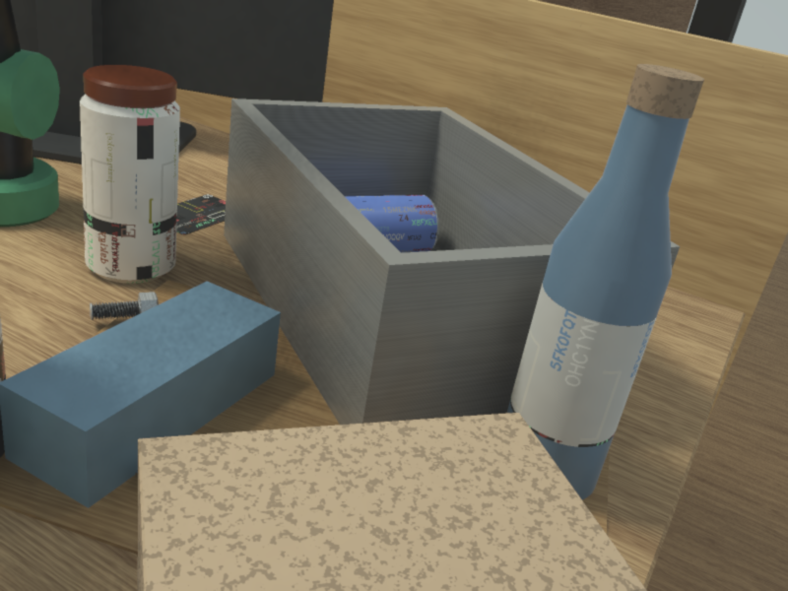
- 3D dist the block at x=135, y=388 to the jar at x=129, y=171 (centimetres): 20.2
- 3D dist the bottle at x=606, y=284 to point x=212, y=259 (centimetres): 36.4
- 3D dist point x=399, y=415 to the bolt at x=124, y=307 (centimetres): 20.7
